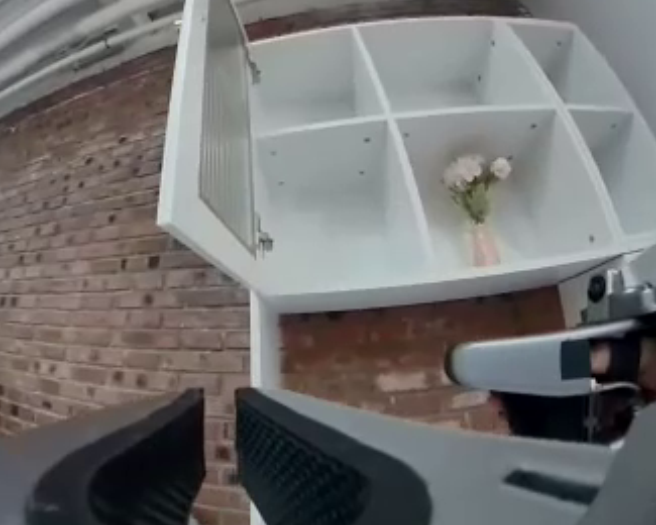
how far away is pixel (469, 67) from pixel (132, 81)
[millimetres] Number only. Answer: 1354
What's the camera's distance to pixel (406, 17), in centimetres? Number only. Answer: 113.8
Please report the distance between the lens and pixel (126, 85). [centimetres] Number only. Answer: 105.4
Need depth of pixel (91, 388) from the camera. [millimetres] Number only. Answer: 692
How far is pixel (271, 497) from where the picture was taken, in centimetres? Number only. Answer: 9.2
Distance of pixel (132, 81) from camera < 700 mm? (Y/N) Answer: N
